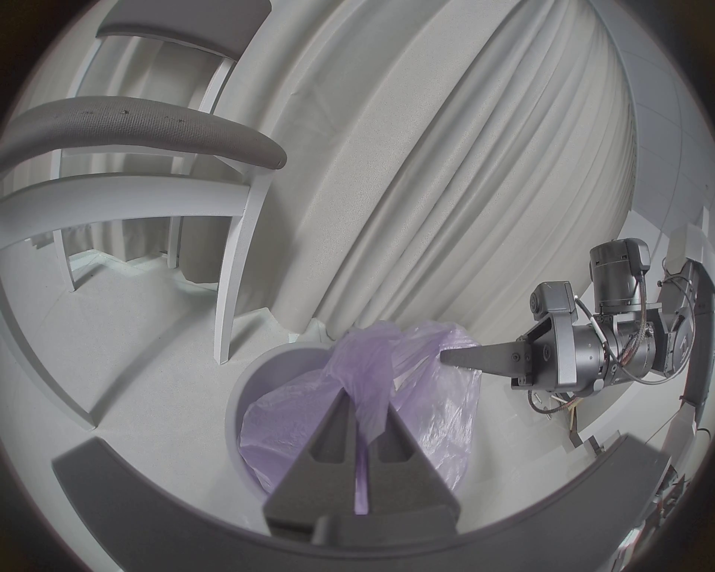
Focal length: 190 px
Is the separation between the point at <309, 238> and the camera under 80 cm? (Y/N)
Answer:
Y
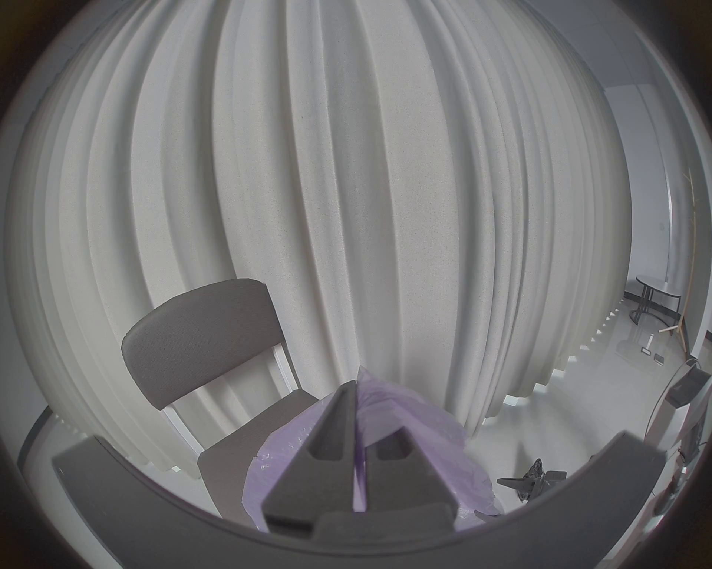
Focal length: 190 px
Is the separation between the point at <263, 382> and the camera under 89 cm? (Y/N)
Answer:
Y
